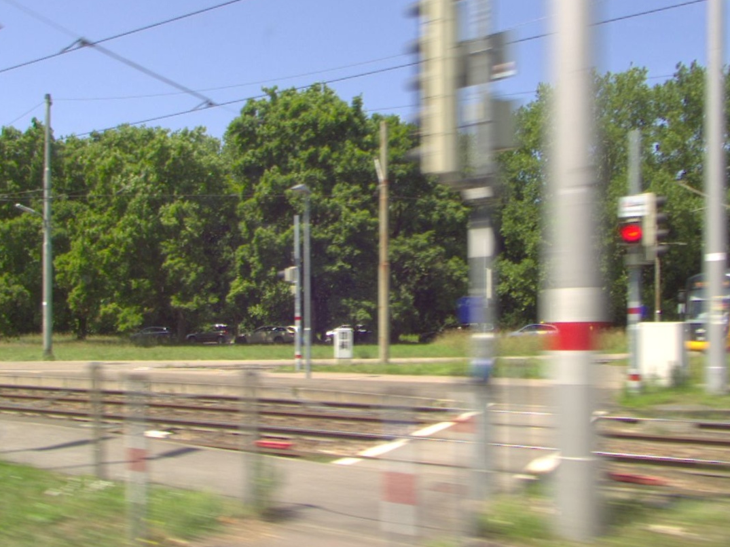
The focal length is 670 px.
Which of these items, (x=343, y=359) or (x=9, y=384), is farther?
(x=343, y=359)

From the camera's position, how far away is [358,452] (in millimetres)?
7701

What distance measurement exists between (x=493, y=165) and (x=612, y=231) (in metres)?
53.3

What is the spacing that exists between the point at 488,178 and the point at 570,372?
160 centimetres

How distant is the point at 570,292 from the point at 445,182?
1.35m

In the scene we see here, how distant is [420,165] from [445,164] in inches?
8.6

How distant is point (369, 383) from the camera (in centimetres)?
1452

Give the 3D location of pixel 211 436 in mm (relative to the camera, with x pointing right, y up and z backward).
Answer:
(-2225, -2267, -9402)

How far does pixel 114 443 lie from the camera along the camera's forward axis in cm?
734

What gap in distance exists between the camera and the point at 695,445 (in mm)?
8357

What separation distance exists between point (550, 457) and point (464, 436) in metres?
3.70

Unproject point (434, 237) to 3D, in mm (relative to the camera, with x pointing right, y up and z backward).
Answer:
(4404, 2190, -43383)

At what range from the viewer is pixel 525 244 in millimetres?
60178

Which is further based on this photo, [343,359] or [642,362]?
[343,359]

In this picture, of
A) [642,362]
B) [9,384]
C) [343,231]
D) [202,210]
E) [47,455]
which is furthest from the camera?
[202,210]

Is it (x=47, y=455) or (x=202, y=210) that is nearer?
(x=47, y=455)

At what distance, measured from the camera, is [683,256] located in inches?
2262

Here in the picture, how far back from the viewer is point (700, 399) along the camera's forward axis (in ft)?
37.5

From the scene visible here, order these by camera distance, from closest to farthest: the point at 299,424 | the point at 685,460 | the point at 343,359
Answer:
the point at 685,460 < the point at 299,424 < the point at 343,359

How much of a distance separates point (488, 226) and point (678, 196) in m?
54.8

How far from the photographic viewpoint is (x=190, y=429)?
998cm

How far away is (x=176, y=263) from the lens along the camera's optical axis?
3987 centimetres

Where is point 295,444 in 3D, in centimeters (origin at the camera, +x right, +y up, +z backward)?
(-94, -221, -878)
